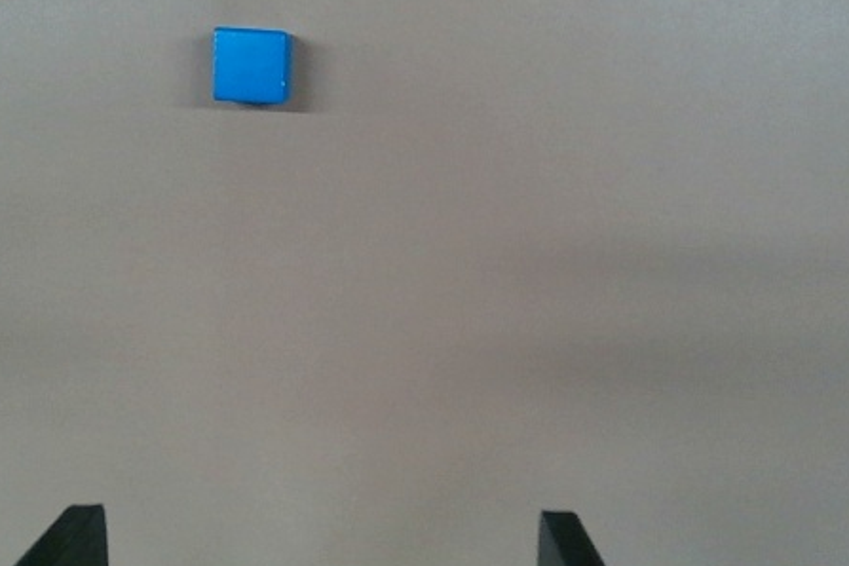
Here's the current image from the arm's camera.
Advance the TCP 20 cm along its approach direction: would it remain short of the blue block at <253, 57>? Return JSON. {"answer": true}
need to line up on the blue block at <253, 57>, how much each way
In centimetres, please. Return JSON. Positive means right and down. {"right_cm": -7.2, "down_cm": -15.7}
